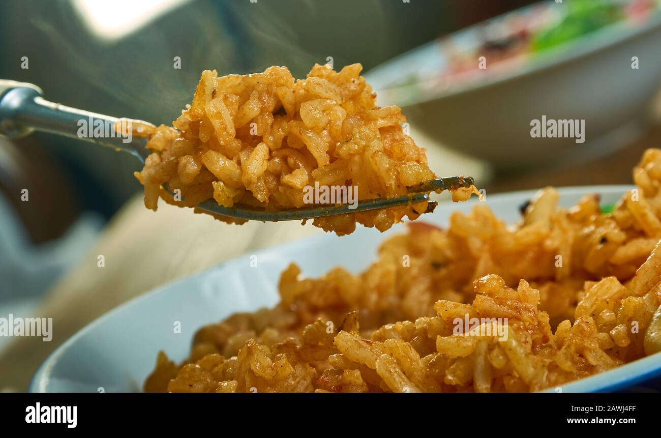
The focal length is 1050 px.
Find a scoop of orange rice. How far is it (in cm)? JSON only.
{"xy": [287, 145], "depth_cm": 22.5}
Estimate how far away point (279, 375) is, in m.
0.214
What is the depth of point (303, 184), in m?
0.214
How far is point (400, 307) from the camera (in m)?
0.262
